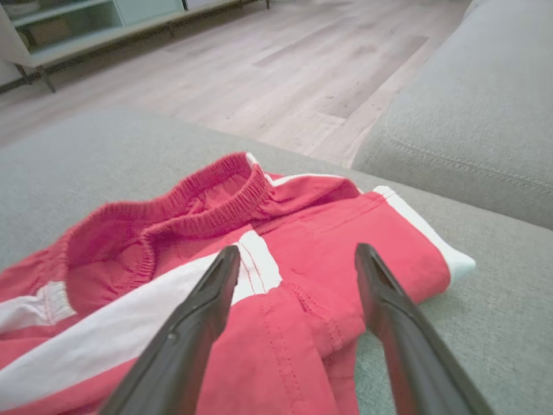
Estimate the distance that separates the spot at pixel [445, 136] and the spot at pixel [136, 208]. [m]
0.369 meters
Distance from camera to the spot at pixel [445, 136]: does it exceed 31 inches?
nope
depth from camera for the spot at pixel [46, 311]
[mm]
144 millimeters
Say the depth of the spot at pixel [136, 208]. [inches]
7.6 inches
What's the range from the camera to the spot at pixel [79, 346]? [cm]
12.5 centimeters
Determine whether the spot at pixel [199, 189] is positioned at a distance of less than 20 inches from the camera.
yep
